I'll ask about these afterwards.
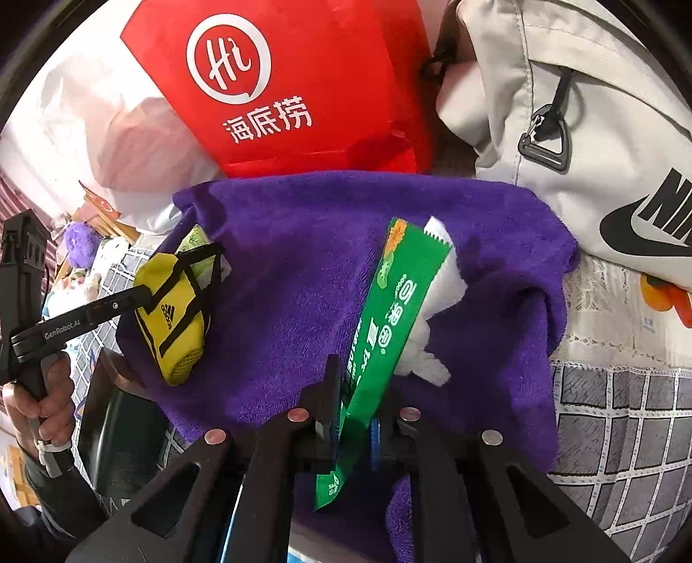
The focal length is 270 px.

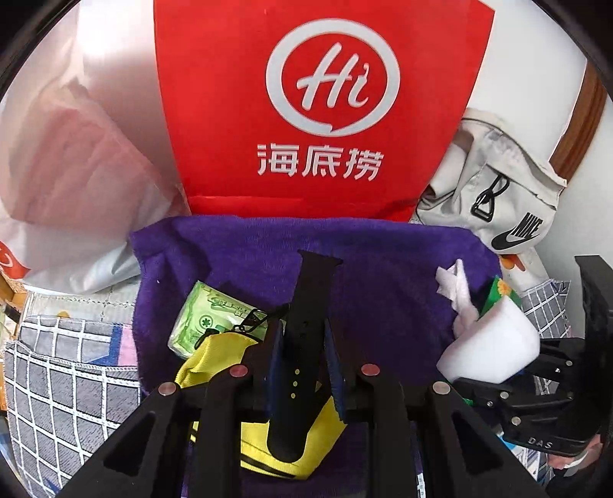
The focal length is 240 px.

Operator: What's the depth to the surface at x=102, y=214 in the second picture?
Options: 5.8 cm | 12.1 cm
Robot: 12.1 cm
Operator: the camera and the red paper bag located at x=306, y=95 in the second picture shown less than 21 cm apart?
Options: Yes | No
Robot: Yes
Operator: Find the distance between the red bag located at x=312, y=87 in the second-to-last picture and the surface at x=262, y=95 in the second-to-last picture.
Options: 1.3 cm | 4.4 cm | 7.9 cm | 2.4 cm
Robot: 4.4 cm
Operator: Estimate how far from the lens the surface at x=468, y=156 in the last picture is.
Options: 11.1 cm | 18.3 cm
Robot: 18.3 cm
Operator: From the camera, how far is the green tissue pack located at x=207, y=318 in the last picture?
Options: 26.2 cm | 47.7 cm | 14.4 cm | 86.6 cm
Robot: 14.4 cm
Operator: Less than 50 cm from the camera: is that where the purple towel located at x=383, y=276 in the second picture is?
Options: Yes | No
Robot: Yes
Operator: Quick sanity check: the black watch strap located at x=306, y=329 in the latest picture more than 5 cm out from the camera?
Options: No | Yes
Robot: Yes
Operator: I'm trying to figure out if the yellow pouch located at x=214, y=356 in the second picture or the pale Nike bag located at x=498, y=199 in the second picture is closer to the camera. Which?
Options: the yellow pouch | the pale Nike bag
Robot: the yellow pouch
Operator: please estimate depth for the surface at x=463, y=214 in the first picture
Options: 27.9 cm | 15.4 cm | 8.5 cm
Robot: 15.4 cm
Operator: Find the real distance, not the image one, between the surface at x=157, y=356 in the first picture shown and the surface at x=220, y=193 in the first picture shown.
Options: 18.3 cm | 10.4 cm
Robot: 18.3 cm
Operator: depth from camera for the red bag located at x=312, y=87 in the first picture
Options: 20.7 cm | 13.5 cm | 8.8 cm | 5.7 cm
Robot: 13.5 cm
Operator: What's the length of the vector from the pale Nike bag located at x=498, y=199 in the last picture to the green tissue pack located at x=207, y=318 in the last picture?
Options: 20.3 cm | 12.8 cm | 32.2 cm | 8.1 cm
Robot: 32.2 cm
